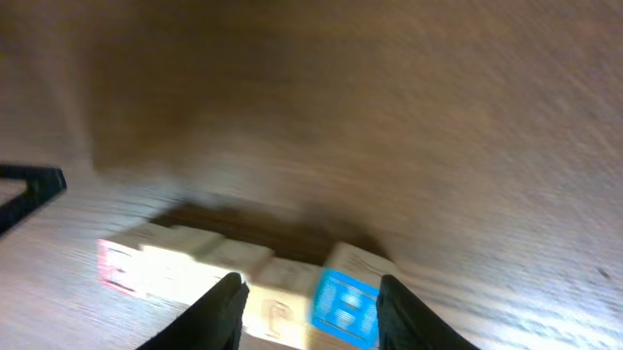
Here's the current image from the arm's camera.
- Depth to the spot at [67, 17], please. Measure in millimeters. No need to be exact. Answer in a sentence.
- Relative to the camera, the spot at [67, 17] sits at a depth of 189 millimetres.
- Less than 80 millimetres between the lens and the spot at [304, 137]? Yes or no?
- no
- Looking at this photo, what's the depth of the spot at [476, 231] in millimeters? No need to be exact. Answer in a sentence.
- As far as I can tell, the spot at [476, 231] is 142 millimetres from the camera.
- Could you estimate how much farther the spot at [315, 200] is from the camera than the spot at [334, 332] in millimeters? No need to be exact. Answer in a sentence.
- In this image, the spot at [315, 200] is behind the spot at [334, 332] by roughly 27 millimetres.
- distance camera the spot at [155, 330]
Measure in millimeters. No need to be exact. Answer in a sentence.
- The distance from the camera to the spot at [155, 330] is 214 millimetres.
